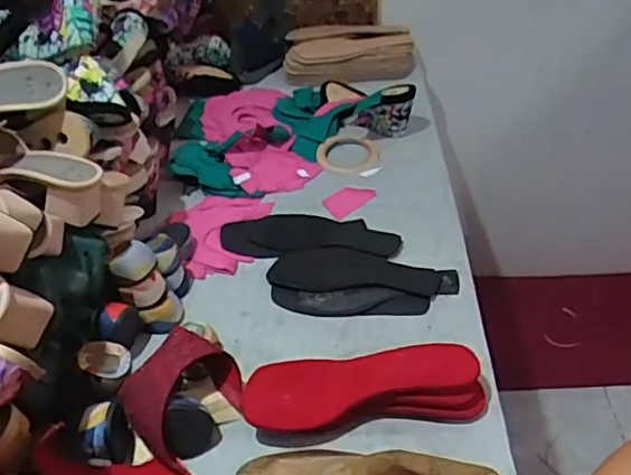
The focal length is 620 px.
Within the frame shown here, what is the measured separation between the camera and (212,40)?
1.297 m

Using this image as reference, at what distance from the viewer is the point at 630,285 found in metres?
1.836

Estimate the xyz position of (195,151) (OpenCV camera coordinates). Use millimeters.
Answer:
(-198, -141, 1026)

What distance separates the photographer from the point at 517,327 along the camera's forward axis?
1.711m

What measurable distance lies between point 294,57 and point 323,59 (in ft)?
0.198

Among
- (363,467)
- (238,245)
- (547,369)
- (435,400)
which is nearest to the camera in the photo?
(363,467)

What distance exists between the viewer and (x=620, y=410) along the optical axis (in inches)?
60.25

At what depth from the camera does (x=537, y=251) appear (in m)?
1.815

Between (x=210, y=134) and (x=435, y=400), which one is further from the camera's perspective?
(x=210, y=134)

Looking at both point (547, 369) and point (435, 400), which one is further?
point (547, 369)

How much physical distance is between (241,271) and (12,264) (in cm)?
34.3

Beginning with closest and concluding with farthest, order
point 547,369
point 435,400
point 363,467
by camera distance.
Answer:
1. point 363,467
2. point 435,400
3. point 547,369

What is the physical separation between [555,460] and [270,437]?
1.046 metres

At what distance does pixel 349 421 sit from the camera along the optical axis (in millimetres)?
634

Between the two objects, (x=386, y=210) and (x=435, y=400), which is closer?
(x=435, y=400)

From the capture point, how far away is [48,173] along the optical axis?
68.2cm

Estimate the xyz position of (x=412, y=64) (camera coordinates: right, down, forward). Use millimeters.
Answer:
(204, -365, 1315)

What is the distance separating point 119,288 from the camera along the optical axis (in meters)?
0.746

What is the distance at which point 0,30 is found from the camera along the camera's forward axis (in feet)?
2.707

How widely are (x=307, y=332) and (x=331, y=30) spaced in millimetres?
817

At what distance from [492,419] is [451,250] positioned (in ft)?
0.871

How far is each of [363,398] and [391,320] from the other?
14.9cm

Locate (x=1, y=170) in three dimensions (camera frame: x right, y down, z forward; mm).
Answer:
(-347, -74, 688)
